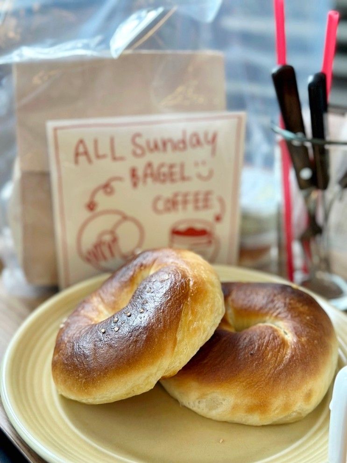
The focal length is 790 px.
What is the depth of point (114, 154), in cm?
61.7
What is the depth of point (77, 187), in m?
0.619
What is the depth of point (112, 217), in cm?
63.4
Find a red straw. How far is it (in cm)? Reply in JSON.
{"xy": [330, 47], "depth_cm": 56.5}
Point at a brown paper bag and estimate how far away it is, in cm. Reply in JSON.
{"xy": [92, 102], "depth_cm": 60.9}
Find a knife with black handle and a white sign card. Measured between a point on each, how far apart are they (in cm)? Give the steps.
Knife with black handle: pixel (293, 123), depth ≈ 58.3 cm
White sign card: pixel (145, 187), depth ≈ 63.2 cm
Offset across the image ≈ 12.0 cm
Depth offset = 63.2 - 58.3 = 4.9 cm
Straight-line distance = √(offset across the image² + depth offset²) = √(12.0² + 4.9²) = 13.0 cm
